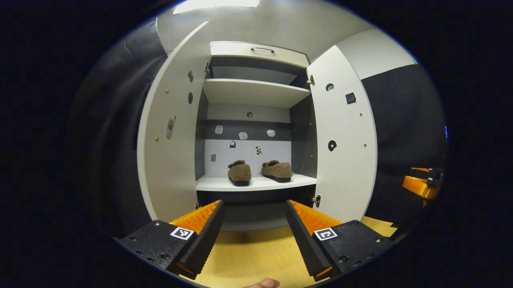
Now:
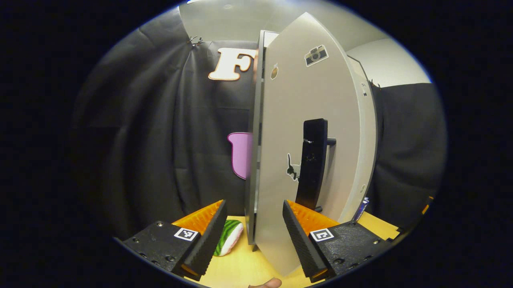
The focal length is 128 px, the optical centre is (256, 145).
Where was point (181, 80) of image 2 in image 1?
hidden
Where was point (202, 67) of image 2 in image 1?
hidden
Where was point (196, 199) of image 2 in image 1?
hidden
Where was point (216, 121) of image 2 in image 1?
hidden
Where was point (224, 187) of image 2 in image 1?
hidden
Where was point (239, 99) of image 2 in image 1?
hidden
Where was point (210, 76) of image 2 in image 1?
hidden
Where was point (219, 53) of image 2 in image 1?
hidden
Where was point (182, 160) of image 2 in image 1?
hidden
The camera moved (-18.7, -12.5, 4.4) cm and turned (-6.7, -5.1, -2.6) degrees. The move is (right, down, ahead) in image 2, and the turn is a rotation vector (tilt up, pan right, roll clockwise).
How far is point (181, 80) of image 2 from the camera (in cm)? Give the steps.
In image 1: hidden, so can't triangulate
Estimated depth: about 53.6 cm
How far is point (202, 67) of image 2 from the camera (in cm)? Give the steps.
In image 1: hidden, so can't triangulate
Estimated depth: about 56.5 cm
